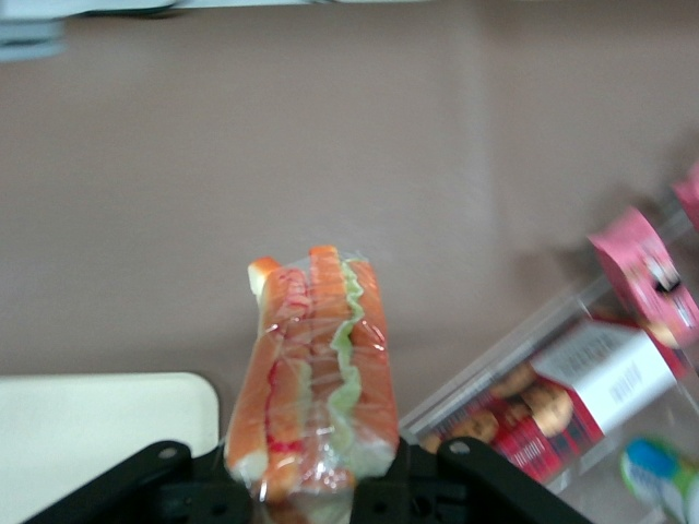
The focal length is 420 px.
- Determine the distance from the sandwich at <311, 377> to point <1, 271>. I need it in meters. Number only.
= 0.446
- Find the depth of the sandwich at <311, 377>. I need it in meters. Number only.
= 0.112
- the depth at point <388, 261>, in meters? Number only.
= 0.431
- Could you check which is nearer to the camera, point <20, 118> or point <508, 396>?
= point <508, 396>
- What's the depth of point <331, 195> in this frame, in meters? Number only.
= 0.432
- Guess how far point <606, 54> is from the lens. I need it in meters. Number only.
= 0.460
